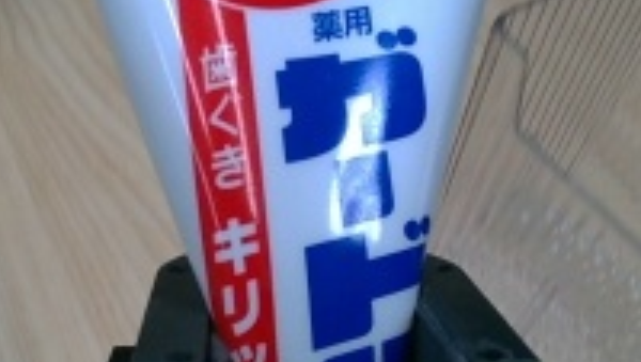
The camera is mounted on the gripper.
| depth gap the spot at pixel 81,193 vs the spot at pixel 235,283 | 192 millimeters |
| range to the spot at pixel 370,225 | 78 millimeters |
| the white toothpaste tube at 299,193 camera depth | 75 millimeters |
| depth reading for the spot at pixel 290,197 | 75 millimeters |
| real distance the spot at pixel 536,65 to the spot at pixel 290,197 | 173 millimeters |
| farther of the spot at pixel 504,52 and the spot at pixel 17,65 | the spot at pixel 17,65 |
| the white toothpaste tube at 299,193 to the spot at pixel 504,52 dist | 135 millimeters |
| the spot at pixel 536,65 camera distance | 229 millimeters |
